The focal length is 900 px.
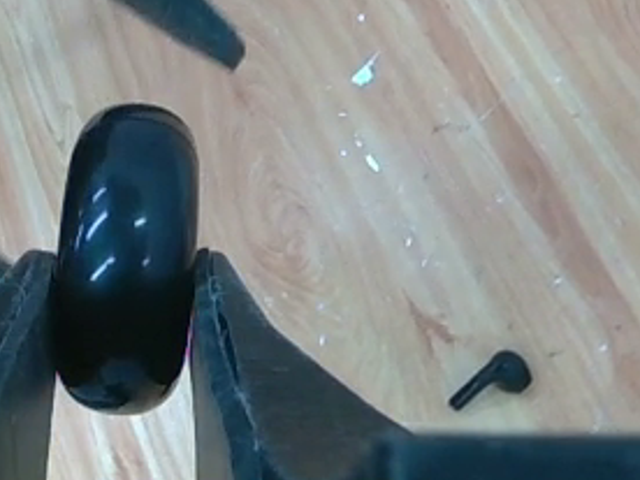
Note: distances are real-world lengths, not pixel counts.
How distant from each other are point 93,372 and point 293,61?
30.9 cm

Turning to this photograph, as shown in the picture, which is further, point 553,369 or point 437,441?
point 553,369

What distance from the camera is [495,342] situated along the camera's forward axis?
1.230ft

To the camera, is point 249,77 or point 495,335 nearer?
point 495,335

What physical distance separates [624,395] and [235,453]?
316 mm

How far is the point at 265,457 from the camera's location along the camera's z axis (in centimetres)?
7.1

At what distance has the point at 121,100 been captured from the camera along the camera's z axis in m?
0.430

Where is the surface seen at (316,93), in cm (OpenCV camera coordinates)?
(-0.2, -6.7, 41.2)

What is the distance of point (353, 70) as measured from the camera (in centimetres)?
41.2

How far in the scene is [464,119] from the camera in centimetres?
39.7

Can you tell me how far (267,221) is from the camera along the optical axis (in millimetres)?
402

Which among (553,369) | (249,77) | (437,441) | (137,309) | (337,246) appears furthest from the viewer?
(249,77)

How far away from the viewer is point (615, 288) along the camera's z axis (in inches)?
14.63

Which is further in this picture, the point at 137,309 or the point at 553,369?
the point at 553,369

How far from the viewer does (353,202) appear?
39.8 cm

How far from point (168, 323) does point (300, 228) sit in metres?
0.272

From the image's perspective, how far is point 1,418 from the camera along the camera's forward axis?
0.289ft

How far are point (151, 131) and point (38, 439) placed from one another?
46 mm

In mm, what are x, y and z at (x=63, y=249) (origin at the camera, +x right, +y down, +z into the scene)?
(-37, 1, 126)

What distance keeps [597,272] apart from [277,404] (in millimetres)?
307

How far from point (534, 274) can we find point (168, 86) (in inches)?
7.28

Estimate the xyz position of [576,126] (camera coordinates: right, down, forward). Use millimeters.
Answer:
(103, -47, 389)

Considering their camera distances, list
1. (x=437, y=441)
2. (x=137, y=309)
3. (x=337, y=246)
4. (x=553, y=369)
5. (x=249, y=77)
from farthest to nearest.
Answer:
(x=249, y=77)
(x=337, y=246)
(x=553, y=369)
(x=137, y=309)
(x=437, y=441)
